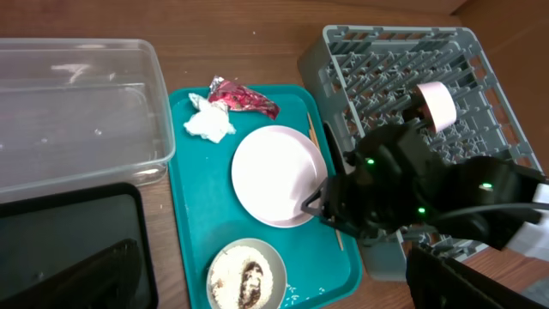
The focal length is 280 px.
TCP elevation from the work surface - 37.8 centimetres
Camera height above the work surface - 47.2 centimetres
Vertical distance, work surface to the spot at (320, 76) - 5.6 centimetres
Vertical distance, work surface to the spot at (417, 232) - 2.9 centimetres
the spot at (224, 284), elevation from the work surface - 1.5 centimetres
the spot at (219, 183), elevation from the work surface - 0.0 centimetres
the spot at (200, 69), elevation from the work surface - 0.0 centimetres
